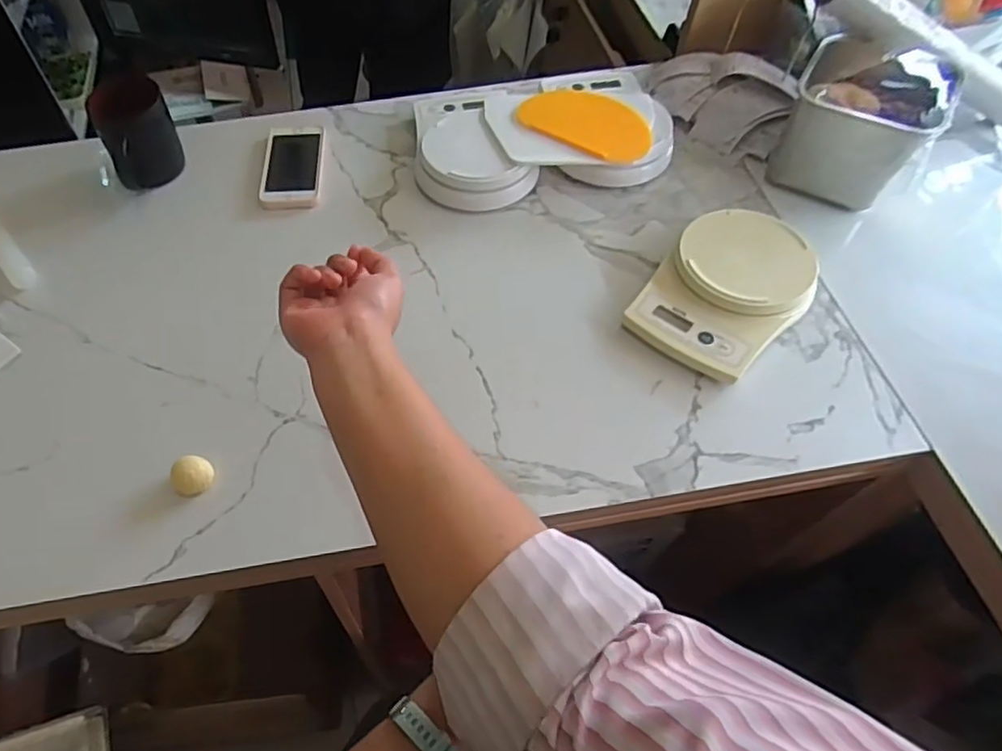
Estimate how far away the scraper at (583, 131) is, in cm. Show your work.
Edges: (529, 98), (650, 149)
Physical span ≈ 15.1 cm
Span in pixels = √((650 − 529)² + (149 − 98)²) = 131 px
Focal length ≈ 640 px
Depth = focal length × physical span ÷ span in pixels = 640 × 15.1 ÷ 131 = 73.8 cm
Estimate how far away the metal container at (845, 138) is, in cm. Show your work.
Edges: (917, 50), (851, 211)
Physical span ≈ 18.6 cm
Span in pixels = √((917 − 851)² + (211 − 50)²) = 174 px
Depth = focal length × physical span ÷ span in pixels = 640 × 18.6 ÷ 174 = 68.4 cm
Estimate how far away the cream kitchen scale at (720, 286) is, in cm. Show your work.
Edges: (781, 220), (678, 361)
Physical span ≈ 17.1 cm
Span in pixels = √((781 − 678)² + (361 − 220)²) = 175 px
Depth = focal length × physical span ÷ span in pixels = 640 × 17.1 ÷ 175 = 62.5 cm
